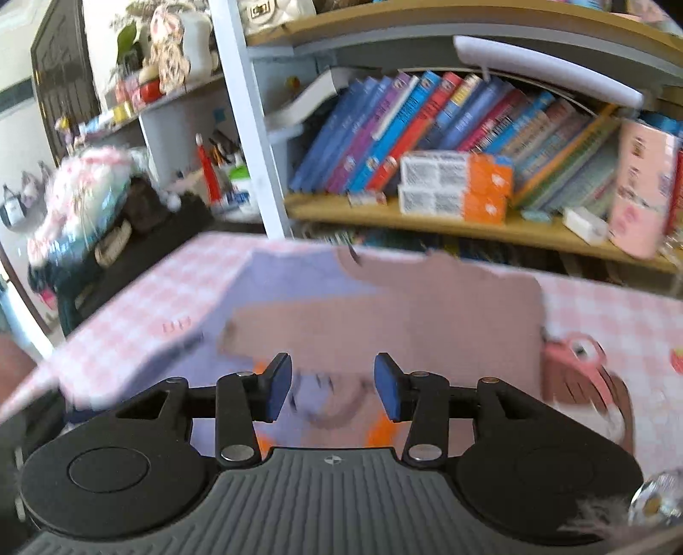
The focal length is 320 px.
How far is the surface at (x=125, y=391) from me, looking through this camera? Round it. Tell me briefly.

Along the camera's viewing axis, the surface at (x=125, y=391) is 0.26 meters out.

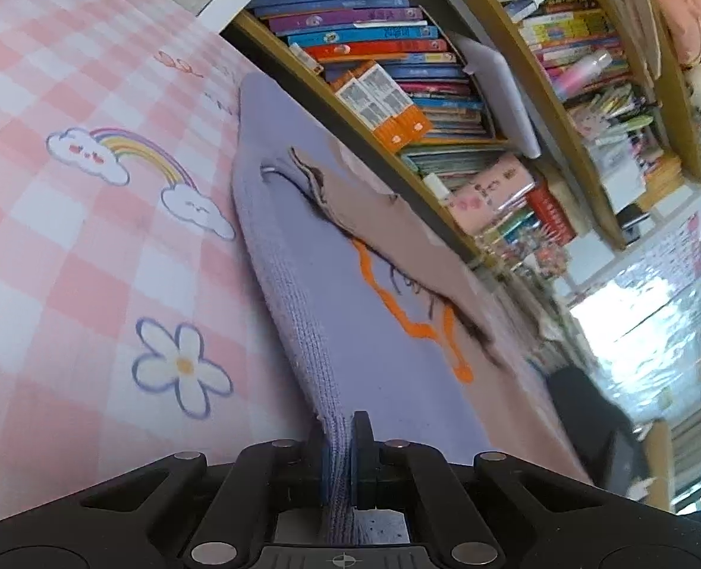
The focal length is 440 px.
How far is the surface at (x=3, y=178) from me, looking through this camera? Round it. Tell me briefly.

Along the camera's viewing axis, the surface at (x=3, y=178) is 0.12 meters out.

